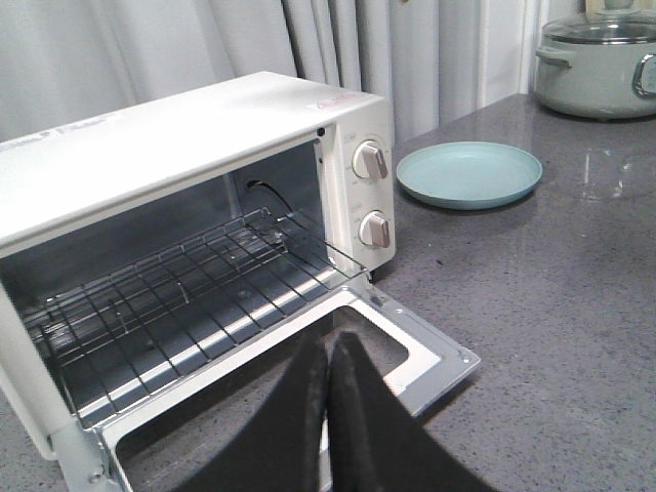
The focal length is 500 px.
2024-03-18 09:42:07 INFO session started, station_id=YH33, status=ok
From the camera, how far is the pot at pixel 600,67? 0.795 m
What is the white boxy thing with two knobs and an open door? It is a toaster oven.
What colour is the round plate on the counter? The plate is light blue.
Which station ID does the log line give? The station ID in the log line is YH33.
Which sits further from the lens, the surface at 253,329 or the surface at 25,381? the surface at 253,329
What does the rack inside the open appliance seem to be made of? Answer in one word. Metal
